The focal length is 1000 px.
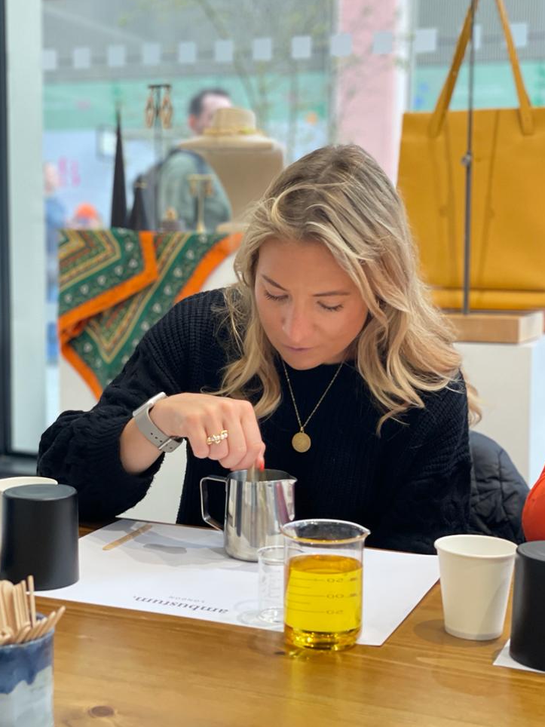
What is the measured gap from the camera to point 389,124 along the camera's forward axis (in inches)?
129

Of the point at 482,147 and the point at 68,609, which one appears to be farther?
the point at 482,147

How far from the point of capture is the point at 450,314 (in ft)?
8.11

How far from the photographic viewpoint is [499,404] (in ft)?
7.63

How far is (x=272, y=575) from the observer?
1024 millimetres

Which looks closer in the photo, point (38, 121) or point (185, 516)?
point (185, 516)

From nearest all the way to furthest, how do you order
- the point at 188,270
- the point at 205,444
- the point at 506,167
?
the point at 205,444 → the point at 506,167 → the point at 188,270

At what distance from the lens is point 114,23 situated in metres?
3.67

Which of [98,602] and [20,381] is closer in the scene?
[98,602]

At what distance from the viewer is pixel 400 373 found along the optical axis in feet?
4.98

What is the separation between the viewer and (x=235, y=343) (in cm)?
163

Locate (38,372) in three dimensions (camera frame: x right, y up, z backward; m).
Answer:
(-0.94, -0.03, -4.03)

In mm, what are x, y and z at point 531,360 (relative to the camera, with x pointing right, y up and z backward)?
(603, 8, -2331)

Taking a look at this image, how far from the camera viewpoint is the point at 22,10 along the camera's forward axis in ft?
12.6

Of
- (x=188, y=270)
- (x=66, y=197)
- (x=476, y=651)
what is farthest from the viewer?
(x=66, y=197)

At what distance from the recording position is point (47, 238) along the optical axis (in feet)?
13.0

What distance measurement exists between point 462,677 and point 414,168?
1779 mm

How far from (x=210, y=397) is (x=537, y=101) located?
7.37ft

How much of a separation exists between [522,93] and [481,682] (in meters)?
1.72

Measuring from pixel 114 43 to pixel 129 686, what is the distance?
3204 millimetres

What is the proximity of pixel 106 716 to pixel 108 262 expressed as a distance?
7.44ft

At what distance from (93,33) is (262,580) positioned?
3.12m

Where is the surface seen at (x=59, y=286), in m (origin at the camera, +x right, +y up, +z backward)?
(-0.64, 0.23, -3.01)
